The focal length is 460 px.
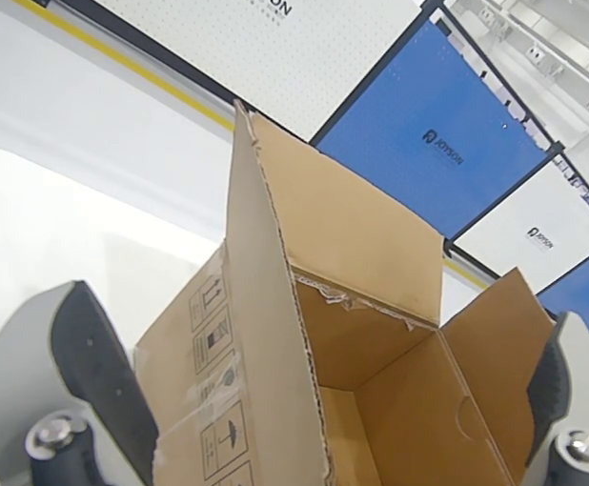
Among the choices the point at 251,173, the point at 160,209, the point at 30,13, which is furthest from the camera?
the point at 30,13

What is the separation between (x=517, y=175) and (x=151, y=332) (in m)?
3.211

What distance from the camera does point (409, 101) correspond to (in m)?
2.680

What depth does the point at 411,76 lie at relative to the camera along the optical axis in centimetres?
258.5

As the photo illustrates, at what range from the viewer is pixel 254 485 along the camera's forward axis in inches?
9.06

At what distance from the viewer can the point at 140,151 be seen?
1.845 meters

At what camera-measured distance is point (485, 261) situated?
3.598 metres

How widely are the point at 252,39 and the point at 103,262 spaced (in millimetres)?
2143

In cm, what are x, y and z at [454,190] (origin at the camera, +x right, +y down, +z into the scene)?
(110.2, -36.5, 313.0)

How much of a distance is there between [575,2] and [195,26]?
6.369 meters

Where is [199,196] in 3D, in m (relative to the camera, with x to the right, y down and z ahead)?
(-0.375, -0.182, 1.880)

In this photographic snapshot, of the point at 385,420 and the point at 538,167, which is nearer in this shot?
the point at 385,420

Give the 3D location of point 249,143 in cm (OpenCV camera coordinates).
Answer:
(-2.4, -5.4, 25.7)

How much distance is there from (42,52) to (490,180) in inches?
104.19

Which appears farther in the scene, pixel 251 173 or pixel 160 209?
pixel 160 209

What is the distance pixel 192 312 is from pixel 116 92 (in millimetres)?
1954

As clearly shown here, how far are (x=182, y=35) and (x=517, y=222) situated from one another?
2597 mm

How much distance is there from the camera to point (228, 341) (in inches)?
11.68

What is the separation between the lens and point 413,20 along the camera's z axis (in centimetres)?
238.8

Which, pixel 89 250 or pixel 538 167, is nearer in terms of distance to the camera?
pixel 89 250

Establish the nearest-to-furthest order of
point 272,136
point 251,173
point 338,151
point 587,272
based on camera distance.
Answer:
point 251,173
point 272,136
point 338,151
point 587,272

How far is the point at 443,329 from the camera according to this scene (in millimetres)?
530

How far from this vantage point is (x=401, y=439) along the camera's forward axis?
0.508m
